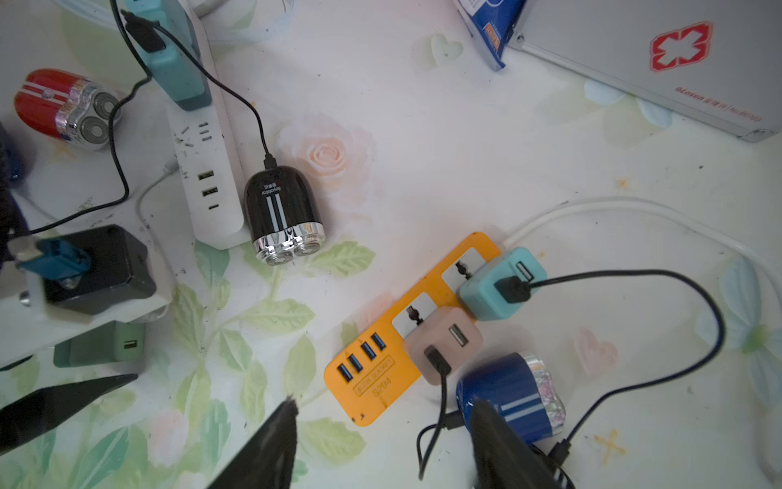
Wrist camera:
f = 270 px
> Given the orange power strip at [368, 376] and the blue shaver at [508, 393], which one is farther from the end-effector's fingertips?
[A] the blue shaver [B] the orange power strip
[A] the blue shaver
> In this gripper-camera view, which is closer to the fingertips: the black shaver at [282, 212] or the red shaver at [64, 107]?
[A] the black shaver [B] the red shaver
[A] the black shaver
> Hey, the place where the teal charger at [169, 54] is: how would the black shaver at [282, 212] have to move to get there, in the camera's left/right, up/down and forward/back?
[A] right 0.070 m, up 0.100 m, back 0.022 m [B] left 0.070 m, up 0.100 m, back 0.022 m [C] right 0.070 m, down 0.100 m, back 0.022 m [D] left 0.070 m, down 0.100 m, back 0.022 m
[B] left 0.070 m, up 0.100 m, back 0.022 m
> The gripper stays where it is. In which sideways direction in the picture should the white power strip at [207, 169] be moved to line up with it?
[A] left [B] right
[B] right
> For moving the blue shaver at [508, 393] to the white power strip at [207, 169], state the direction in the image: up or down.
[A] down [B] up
[B] up
